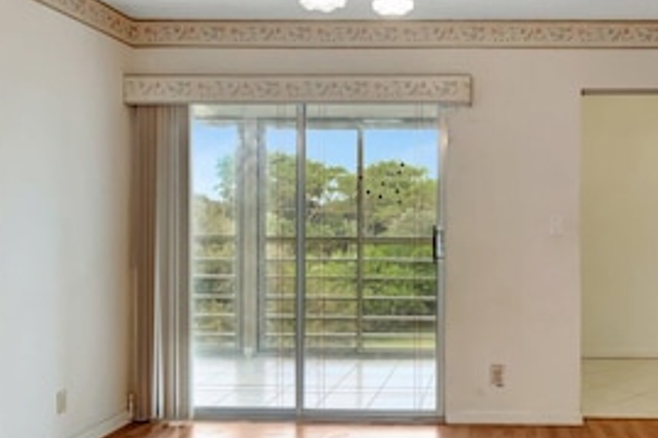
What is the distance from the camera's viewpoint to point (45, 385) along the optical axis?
3.84m

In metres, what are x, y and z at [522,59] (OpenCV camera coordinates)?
(1.21, -0.99, 4.02)

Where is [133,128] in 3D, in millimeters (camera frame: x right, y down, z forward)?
(-1131, -555, 4591)

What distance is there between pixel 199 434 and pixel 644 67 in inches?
137

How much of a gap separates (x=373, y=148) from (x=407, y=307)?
1028 millimetres

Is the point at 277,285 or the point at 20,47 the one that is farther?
the point at 277,285

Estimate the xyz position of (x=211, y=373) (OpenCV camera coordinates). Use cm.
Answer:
(-68, 99, 457)

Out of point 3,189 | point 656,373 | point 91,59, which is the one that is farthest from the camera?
point 656,373

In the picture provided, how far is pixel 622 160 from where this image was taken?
5.80 m

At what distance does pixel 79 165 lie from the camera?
4110 mm

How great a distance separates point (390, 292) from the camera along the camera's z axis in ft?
14.0

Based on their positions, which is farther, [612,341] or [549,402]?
[612,341]

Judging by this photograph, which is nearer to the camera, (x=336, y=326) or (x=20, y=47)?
(x=20, y=47)

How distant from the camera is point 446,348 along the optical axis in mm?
4127

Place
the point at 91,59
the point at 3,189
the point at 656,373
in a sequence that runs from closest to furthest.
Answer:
the point at 3,189 → the point at 91,59 → the point at 656,373

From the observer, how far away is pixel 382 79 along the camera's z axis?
4.12m

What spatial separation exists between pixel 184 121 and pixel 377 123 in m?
1.19

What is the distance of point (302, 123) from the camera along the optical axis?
4.39m

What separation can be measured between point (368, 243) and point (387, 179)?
0.42 meters

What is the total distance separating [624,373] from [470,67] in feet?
9.59

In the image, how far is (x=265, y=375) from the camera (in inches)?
176

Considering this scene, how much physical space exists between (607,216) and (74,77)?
4.33 m

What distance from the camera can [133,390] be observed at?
4.59 meters
